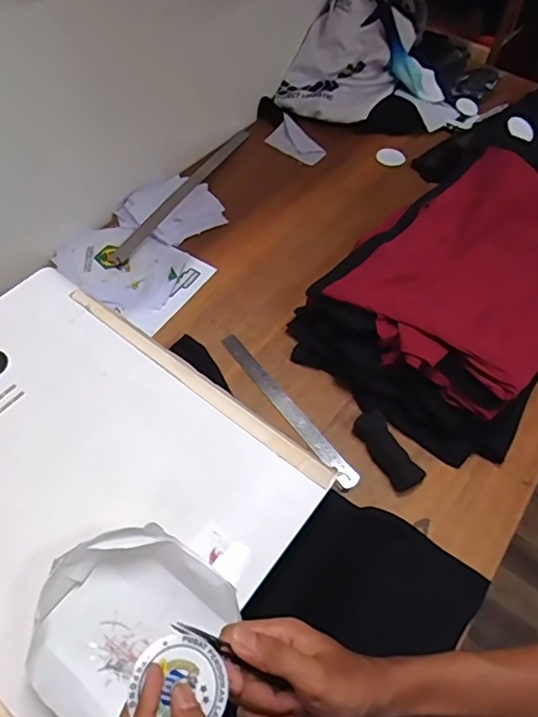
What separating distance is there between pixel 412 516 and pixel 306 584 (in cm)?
21.4

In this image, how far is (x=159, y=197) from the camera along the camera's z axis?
1067mm

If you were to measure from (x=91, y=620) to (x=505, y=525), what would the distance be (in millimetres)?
572

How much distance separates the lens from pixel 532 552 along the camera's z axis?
5.140 feet

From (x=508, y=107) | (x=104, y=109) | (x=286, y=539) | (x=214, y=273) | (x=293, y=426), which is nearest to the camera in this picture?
(x=286, y=539)

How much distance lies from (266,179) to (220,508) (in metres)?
0.827

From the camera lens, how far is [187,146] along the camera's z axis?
4.054 ft

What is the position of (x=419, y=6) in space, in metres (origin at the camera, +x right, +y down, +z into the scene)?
(0.366, -0.856, 1.309)

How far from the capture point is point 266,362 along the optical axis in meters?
0.910

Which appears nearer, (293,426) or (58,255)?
(293,426)

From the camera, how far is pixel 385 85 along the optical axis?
1.269 metres

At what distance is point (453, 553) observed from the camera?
75.7 centimetres

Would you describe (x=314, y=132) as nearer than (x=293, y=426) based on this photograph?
No

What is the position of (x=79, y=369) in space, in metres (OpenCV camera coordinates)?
(-0.237, 0.014, 0.670)

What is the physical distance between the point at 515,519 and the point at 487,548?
6.5 centimetres

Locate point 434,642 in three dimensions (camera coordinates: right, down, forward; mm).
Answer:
(191, 327, 621)

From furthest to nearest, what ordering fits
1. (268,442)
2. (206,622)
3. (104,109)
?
(104,109)
(268,442)
(206,622)

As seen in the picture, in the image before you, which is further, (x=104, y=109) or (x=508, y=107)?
(x=508, y=107)

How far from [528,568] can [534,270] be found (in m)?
0.940

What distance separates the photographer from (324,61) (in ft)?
4.130

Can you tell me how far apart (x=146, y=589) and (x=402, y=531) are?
0.354 meters

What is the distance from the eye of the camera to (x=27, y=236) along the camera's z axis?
38.74 inches

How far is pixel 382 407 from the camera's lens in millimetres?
851
